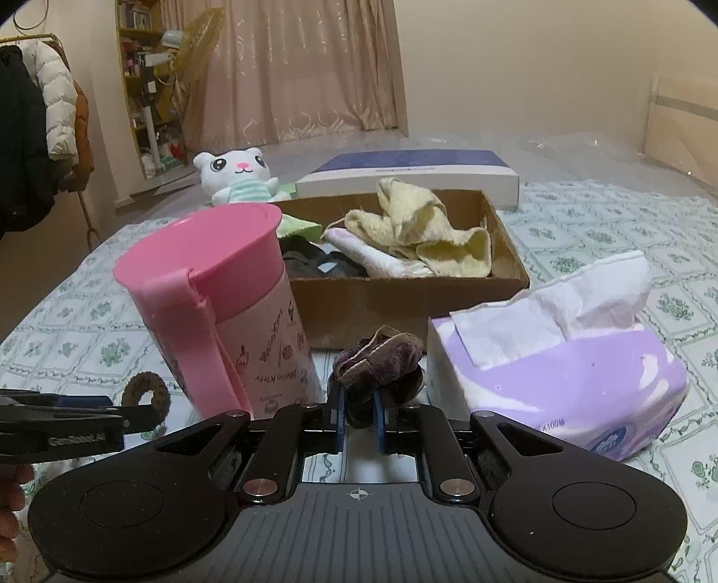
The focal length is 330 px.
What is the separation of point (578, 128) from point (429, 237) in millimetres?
1402

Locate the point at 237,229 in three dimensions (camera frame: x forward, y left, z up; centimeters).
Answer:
(14.7, 5.6, 3.8)

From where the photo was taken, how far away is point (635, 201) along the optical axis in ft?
1.568

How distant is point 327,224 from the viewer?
42.8cm

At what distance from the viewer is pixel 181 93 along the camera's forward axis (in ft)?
5.342

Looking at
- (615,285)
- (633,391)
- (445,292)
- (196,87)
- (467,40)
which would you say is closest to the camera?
(633,391)

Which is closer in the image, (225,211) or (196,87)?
(225,211)

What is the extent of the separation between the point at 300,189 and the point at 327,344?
0.359 metres

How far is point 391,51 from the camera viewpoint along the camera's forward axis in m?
1.260

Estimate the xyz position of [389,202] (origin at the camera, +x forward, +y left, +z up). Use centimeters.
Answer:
(31.6, -3.1, 10.6)

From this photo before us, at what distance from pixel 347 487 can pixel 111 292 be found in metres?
0.517

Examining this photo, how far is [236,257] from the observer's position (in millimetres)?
127

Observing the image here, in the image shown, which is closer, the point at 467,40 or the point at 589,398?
the point at 589,398

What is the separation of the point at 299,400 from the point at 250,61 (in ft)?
7.274

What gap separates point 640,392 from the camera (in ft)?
0.370

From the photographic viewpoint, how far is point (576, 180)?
596mm

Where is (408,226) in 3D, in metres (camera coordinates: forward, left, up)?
(0.292, -0.045, 0.075)

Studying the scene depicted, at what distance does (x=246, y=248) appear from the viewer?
0.130m

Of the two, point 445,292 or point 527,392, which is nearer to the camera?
point 527,392

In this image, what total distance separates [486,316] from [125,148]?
1.977 m

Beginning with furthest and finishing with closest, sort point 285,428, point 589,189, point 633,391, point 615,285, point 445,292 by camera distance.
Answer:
point 589,189 > point 445,292 > point 615,285 > point 633,391 > point 285,428

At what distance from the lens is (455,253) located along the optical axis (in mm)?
324

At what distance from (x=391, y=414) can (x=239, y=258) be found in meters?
0.084
